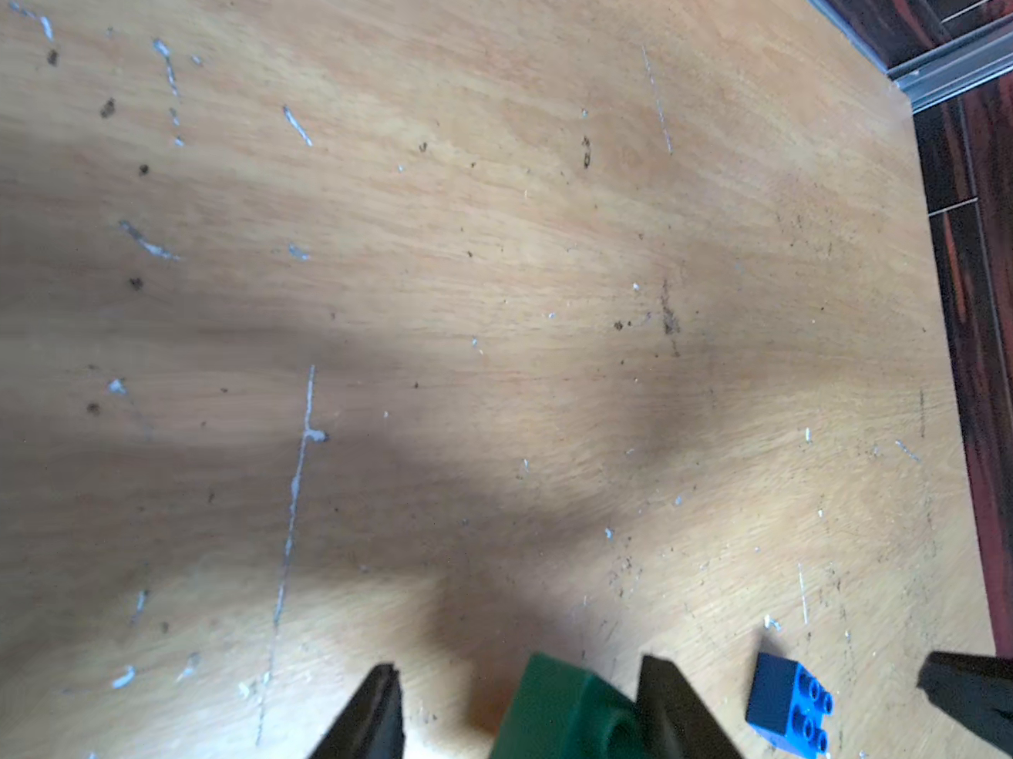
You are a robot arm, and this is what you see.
1. Not the length, the width: how wide is the loose dark-blue brick?
Roughly 41 mm.
